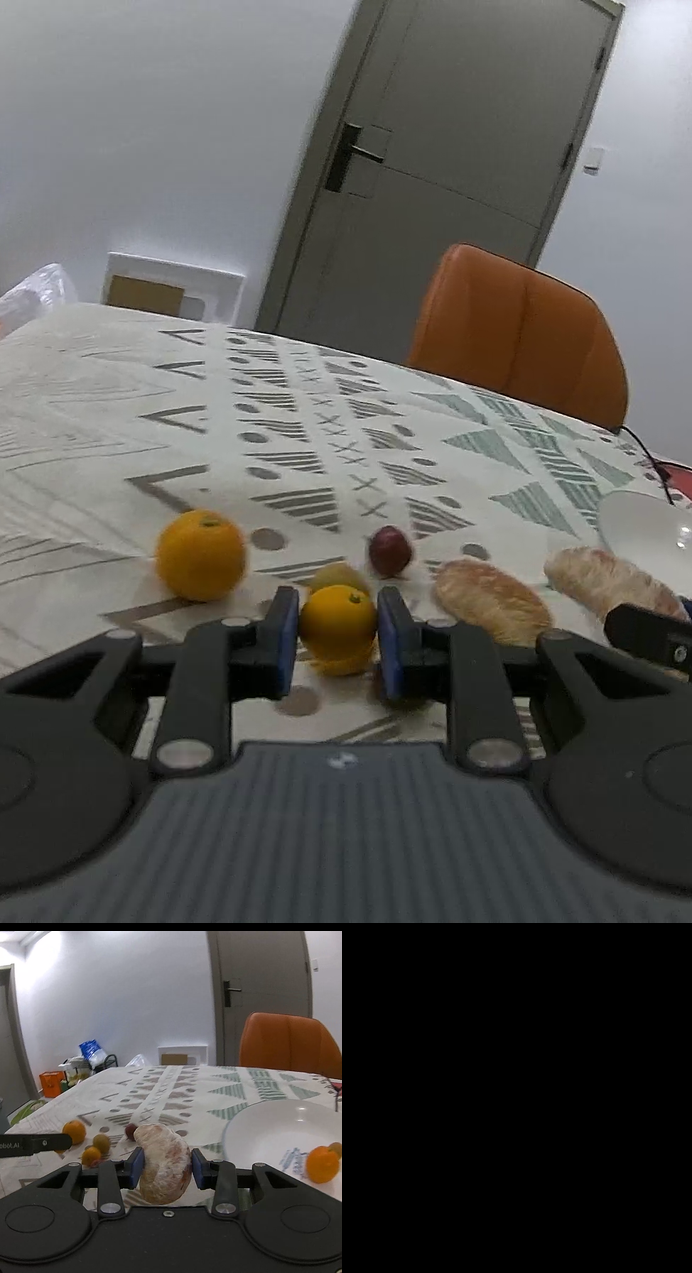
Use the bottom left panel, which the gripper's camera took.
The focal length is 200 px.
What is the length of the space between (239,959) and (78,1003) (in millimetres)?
1624

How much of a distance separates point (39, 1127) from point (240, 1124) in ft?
1.150

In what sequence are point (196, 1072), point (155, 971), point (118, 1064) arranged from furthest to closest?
point (118, 1064)
point (155, 971)
point (196, 1072)

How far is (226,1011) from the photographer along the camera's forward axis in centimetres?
146.8

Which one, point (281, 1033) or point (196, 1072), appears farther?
point (281, 1033)

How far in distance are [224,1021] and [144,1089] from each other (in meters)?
1.359

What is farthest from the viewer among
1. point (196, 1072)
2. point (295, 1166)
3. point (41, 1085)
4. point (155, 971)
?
point (41, 1085)

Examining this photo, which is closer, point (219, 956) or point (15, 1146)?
point (15, 1146)

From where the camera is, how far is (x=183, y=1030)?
164.5 centimetres

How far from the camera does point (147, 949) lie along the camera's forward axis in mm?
1351

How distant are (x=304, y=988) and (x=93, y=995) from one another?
1.974m

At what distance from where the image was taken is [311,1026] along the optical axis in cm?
61.4

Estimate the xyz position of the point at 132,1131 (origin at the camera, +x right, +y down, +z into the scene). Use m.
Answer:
(-0.053, 0.040, 0.267)

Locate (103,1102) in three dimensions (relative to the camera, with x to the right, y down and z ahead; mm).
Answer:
(-137, 1, 383)

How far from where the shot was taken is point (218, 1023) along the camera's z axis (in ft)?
5.021

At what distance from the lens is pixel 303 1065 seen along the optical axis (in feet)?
2.156

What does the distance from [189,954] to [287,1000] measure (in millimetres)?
896

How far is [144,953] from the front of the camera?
137.1 centimetres

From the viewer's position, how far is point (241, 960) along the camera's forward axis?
1218mm

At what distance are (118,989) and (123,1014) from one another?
265mm

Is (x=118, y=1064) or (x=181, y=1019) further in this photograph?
(x=118, y=1064)

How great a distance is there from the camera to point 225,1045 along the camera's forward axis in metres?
1.602

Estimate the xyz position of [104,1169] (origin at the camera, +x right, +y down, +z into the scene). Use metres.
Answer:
(-0.030, 0.031, 0.083)
